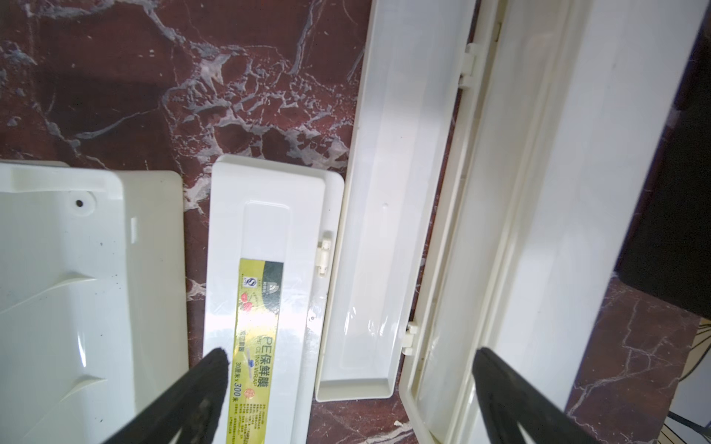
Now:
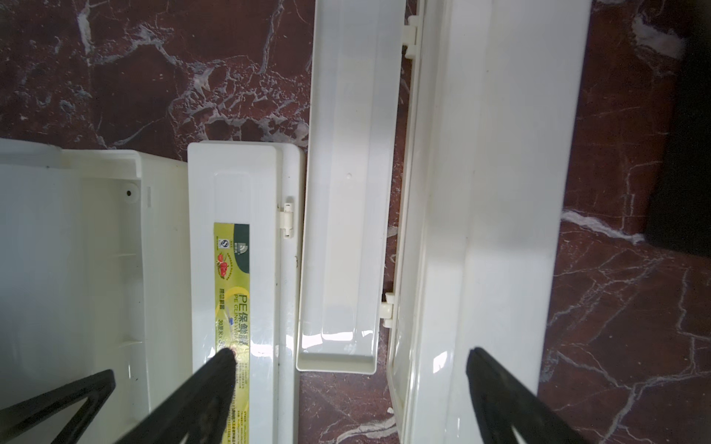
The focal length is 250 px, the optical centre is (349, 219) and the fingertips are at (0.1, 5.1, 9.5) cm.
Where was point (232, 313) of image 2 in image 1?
[253, 355]
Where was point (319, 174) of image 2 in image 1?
[355, 203]
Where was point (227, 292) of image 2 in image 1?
[249, 333]
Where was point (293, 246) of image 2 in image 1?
[326, 283]
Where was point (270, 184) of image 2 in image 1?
[313, 221]
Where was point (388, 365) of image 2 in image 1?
[404, 387]
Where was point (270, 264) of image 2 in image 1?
[303, 306]
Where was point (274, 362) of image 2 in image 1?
[295, 399]
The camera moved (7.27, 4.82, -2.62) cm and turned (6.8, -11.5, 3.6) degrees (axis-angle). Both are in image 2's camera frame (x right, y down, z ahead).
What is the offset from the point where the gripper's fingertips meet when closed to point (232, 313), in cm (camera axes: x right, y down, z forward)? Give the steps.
Same point in image 1: (253, 355)
Lens distortion: small
Without the rotation = (253, 355) rotated by (-6.8, 11.5, -3.6) degrees = (312, 392)
Disparity in x = 312 - 232 = 80 px
Pixels from centre = 312 - 349 = -37 px
Depth = (focal length * move right - pixels from centre * move ahead) / disparity = (250 * 7.27 - (-37) * (-2.62)) / 80 = (1817.5 - 96.94) / 80 = 1720.56 / 80 = 21.5 cm
Right of the camera ≈ -10.1 cm
Down from the camera ≈ 7.6 cm
From the fingertips = (right, down, depth) - fingertips = (-10.1, 7.6, 21.5) - (0.1, 5.1, 9.5) = (-10.2, 2.5, 12.0) cm
Between the fingers? no
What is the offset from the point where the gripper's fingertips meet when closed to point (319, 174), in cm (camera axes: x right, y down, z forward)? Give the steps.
Same point in image 1: (355, 203)
Lens distortion: small
Without the rotation = (355, 203) rotated by (-6.8, 11.5, -3.6) degrees = (406, 231)
Disparity in x = 406 - 319 = 87 px
Pixels from centre = 406 - 349 = 57 px
Depth = (focal length * move right - pixels from centre * move ahead) / disparity = (250 * 7.27 - 57 * (-2.62)) / 87 = (1817.5 - (-149.34)) / 87 = 1966.84 / 87 = 22.6 cm
Right of the camera ≈ -2.7 cm
Down from the camera ≈ -3.7 cm
From the fingertips = (right, down, depth) - fingertips = (-2.7, -3.7, 22.6) - (0.1, 5.1, 9.5) = (-2.8, -8.8, 13.1) cm
Between the fingers? no
